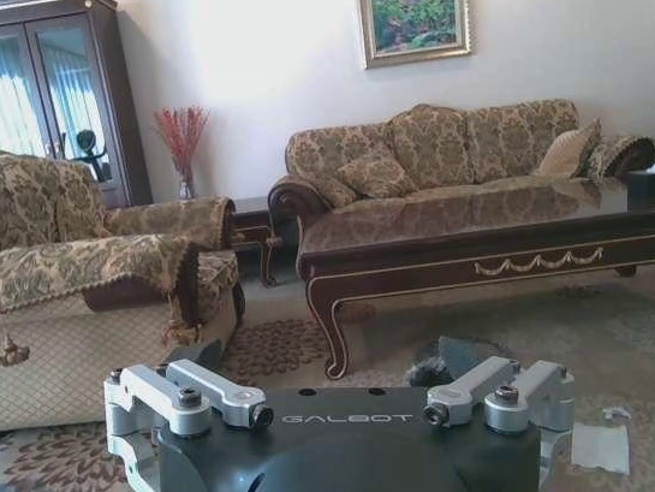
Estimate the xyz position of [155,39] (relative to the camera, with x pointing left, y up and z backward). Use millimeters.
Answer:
(1281, 1541, -3434)

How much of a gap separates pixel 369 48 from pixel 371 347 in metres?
2.38

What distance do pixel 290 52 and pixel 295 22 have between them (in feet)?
0.70

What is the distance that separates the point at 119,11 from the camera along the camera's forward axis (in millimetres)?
3386

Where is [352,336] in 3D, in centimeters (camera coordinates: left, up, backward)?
(-11.2, -40.5, -214.7)

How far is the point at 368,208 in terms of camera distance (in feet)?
8.44

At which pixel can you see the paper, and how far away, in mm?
(602,450), 1266 mm

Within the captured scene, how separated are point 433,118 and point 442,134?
5.23 inches

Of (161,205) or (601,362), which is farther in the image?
(161,205)

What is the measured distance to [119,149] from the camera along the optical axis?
10.547 feet

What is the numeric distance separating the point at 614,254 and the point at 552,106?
6.436 ft

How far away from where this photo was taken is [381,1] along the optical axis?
340.5cm

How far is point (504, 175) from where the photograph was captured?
10.910 feet

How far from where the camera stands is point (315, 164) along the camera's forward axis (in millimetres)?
3325

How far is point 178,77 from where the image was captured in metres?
3.50

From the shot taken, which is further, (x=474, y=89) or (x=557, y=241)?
(x=474, y=89)

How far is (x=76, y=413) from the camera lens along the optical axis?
61.35 inches

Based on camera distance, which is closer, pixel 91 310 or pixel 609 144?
pixel 91 310
